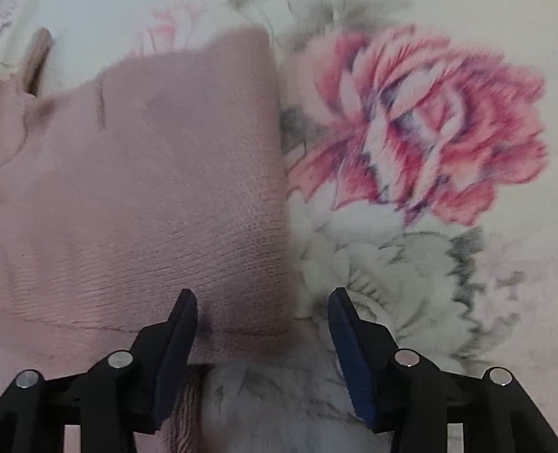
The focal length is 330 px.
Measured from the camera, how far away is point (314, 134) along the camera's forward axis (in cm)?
14.3

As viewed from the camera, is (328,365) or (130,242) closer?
(328,365)

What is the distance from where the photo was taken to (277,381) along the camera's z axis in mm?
121

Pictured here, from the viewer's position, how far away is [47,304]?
16.5 centimetres

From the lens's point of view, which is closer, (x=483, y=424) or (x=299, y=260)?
(x=483, y=424)

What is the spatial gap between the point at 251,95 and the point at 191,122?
3.3cm

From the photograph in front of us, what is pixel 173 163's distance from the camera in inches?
5.83

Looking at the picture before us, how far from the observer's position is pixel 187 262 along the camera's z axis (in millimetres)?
133

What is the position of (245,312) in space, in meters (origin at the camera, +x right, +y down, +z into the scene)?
(-0.012, 0.032, 0.120)

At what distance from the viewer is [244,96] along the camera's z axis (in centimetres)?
13.7

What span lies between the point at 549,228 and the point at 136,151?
20.2 centimetres

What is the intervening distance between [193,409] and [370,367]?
0.286 ft

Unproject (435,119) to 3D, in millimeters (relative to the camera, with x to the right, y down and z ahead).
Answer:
(68, -46, 126)

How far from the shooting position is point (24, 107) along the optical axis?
204 mm

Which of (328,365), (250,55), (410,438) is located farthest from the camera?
(250,55)

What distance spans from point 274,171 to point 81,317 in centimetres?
12.8

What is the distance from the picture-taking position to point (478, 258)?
4.37 inches

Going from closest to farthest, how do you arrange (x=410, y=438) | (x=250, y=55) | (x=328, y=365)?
1. (x=410, y=438)
2. (x=328, y=365)
3. (x=250, y=55)

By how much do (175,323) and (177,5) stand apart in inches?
8.72

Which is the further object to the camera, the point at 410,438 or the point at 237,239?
the point at 237,239

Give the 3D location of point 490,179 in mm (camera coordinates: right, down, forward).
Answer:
(86, -18, 114)

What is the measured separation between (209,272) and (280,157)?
2.19 inches

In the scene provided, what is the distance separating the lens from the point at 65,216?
175 mm
